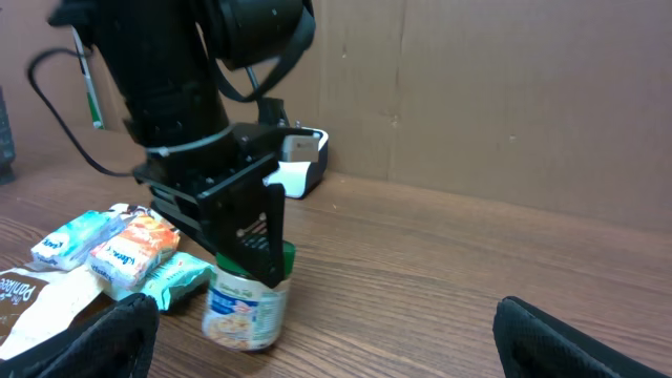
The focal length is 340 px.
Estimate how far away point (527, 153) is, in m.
0.536
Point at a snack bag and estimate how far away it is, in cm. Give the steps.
Pixel: (129, 255)
Opposite edges: (119, 234), (150, 270)
Size in the image = √((150 - 119)² + (270 - 234)²) = 48 px
True size ≈ 4.7 cm
Depth = focal length · true size / size in the image = 340 · 4.7 / 48 = 33.3 cm
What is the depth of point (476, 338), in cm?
31.8
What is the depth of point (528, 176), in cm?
54.7
